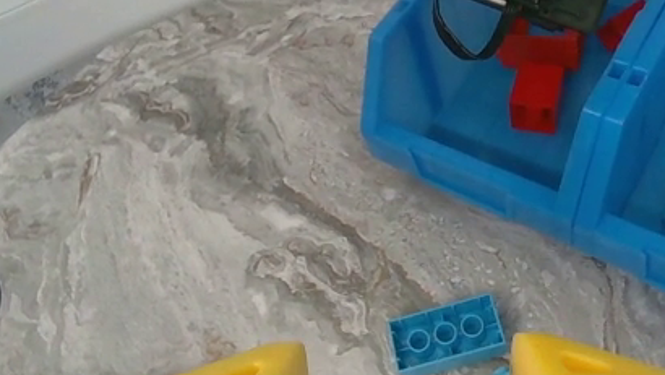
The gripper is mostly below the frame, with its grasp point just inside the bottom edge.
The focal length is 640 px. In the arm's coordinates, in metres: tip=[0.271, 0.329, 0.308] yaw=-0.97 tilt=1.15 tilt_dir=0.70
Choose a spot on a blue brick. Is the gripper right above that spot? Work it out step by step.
Blue brick: pixel (446, 335)
Going straight down, the gripper lands: below the picture
Error right in the picture ≈ -0.034 m
Error up in the picture ≈ 0.114 m
Picture right, in the arm's axes = (cos(yaw), sin(yaw)) = (cos(-0.97), sin(-0.97)) = (0.565, -0.825)
Picture up, in the arm's axes = (-sin(yaw), cos(yaw)) = (0.825, 0.565)
Move = error right × picture right + error up × picture up = -0.034 × (0.565, -0.825) + 0.114 × (0.825, 0.565) = (0.075, 0.092) m
Target = tip + move = (0.271, 0.329) + (0.075, 0.092) = (0.346, 0.421) m
Length of the move = √(0.075² + 0.092²) = 0.119 m
Lined up (within 0.02 m)? 0.119 ≥ 0.02, so no
